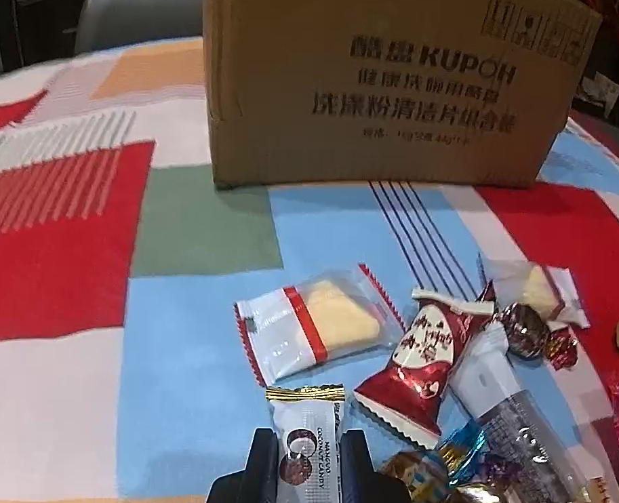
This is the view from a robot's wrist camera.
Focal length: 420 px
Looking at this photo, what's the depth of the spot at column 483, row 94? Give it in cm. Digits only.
22.1
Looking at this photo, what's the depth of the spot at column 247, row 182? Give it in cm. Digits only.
23.6
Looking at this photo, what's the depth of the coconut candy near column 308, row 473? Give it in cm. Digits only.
11.1
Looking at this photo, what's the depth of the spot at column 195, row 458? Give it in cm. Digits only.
12.1
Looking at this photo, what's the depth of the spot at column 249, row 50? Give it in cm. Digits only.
18.1
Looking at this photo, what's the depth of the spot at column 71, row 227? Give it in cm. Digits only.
20.4
